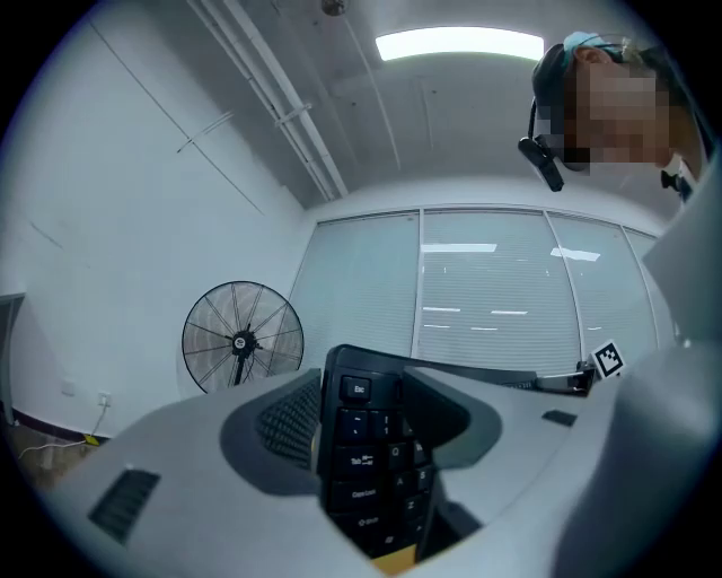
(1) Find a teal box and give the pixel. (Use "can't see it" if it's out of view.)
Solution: can't see it
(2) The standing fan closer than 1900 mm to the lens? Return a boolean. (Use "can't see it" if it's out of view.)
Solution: true
